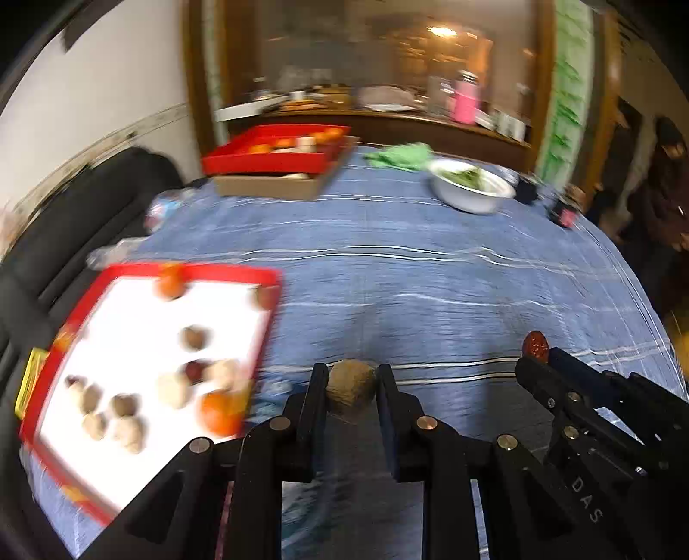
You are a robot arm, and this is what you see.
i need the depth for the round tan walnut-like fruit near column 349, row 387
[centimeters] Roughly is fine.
10 cm.
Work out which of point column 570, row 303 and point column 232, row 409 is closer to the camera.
Point column 232, row 409.
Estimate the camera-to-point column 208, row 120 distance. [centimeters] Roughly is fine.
100 cm.
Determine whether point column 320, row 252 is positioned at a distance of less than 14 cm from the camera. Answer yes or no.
No.
